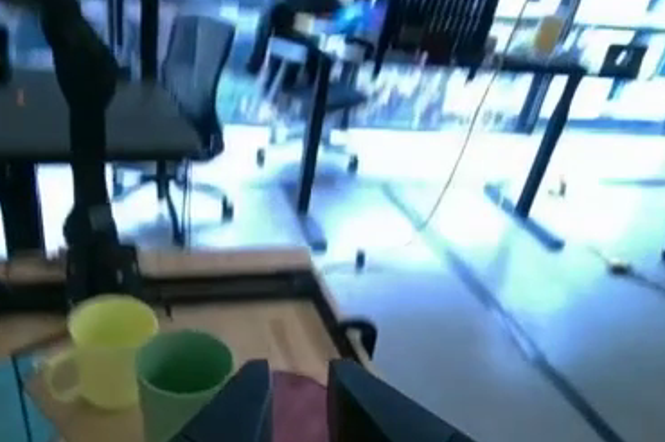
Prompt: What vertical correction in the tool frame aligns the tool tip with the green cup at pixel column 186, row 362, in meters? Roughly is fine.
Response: It's 0.20 m down.

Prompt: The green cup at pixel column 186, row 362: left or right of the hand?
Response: For the green cup at pixel column 186, row 362, it's left.

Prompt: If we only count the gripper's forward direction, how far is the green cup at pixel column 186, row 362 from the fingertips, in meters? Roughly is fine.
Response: Around 0.39 m to go.

